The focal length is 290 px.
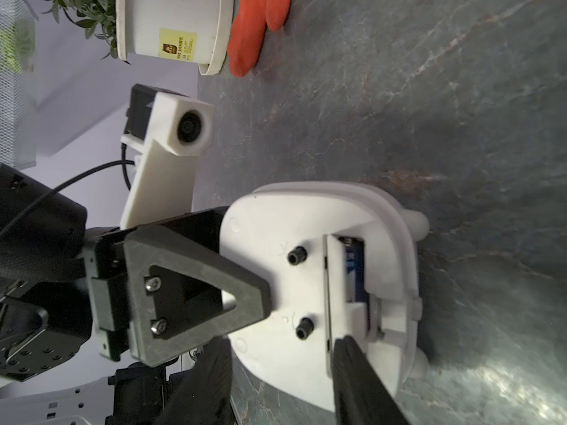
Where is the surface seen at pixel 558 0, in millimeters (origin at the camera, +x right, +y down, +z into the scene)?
(88, -63, 90)

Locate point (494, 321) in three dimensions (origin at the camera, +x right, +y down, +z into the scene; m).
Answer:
(0.078, 0.037, 0.113)

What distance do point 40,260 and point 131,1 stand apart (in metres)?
0.321

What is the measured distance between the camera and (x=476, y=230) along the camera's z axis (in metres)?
0.117

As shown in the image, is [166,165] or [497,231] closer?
[497,231]

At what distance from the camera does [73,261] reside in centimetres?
19.4

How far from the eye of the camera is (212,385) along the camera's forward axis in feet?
0.251

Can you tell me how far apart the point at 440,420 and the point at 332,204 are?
102 millimetres

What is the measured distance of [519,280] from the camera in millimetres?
105

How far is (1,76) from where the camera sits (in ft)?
1.426

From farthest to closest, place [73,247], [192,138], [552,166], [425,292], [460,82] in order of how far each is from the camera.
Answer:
[73,247]
[192,138]
[425,292]
[460,82]
[552,166]

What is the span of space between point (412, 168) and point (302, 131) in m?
0.107

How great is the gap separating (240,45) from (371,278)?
0.885 ft

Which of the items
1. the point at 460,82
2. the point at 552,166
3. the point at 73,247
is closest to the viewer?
the point at 552,166

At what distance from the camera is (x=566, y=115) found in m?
0.091

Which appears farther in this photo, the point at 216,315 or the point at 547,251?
the point at 216,315

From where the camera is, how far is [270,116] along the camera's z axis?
28.2cm

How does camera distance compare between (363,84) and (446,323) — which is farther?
(363,84)

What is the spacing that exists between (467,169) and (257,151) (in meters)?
0.227

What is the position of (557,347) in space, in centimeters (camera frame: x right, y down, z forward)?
(8.7, 3.9, 9.7)

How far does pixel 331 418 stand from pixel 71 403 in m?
0.359

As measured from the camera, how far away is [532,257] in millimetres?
101

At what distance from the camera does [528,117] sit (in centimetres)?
9.9
